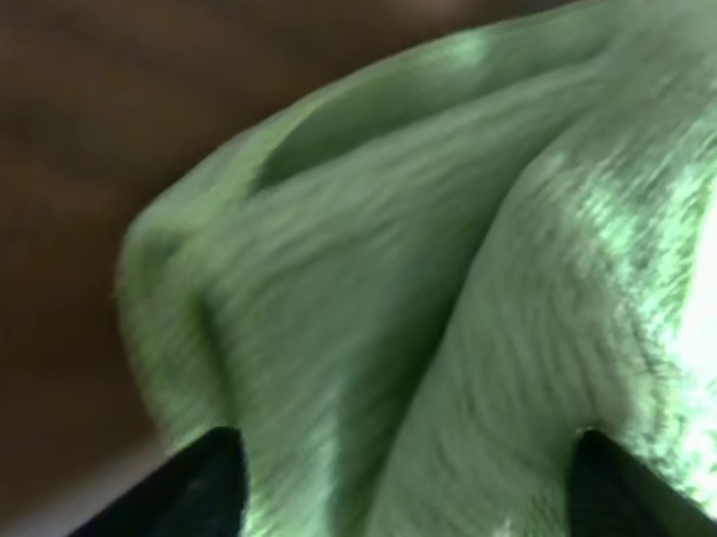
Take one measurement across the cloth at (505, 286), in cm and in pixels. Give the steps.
True size: about 8.9 cm
Endpoints: (438, 41), (565, 501)
Size in the image = sqrt((565 - 438)^2 + (501 - 41)^2) = 477 px
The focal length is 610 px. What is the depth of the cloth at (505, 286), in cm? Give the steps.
Distance from the camera = focal length * true size / size in the image = 610 * 8.9 / 477 = 11.4 cm
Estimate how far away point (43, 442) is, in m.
0.093
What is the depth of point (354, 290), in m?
0.098
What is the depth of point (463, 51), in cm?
12.6
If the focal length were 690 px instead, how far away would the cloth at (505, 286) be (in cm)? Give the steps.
Distance from the camera = focal length * true size / size in the image = 690 * 8.9 / 477 = 12.9 cm
